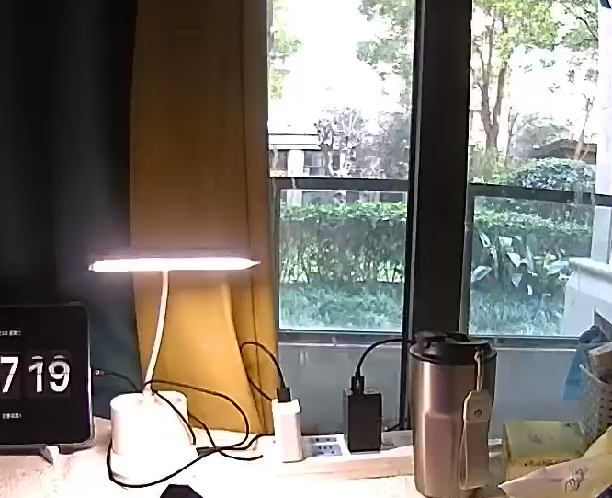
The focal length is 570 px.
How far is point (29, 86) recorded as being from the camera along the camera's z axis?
651 millimetres

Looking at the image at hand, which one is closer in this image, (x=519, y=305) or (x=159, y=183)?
(x=159, y=183)

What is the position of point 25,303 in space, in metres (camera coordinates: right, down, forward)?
(-0.383, 0.059, 0.699)

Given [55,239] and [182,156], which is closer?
[182,156]

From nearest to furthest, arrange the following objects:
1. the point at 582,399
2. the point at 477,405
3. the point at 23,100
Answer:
the point at 477,405 < the point at 582,399 < the point at 23,100

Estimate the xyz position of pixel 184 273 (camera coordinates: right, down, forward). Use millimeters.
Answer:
(-137, 25, 629)

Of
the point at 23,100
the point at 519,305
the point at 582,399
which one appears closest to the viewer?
the point at 582,399

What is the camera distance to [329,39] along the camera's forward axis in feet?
3.200

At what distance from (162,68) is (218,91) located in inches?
2.90

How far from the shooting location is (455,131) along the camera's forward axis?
72.5cm

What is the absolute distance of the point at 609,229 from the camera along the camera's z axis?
2.277 metres

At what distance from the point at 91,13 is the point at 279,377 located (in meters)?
0.511

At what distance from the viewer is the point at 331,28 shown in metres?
0.971

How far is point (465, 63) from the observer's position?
71.6 centimetres

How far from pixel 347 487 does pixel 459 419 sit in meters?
0.149

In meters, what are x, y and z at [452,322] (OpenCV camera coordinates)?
(0.197, 0.098, 0.741)

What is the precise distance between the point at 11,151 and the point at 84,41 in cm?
16.8

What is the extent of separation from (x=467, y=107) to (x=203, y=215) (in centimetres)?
36.9

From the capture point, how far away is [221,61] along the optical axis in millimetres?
602

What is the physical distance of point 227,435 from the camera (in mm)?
685

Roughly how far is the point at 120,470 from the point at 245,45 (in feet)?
1.589

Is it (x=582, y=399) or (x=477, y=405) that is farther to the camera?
(x=582, y=399)

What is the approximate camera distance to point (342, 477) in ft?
1.915
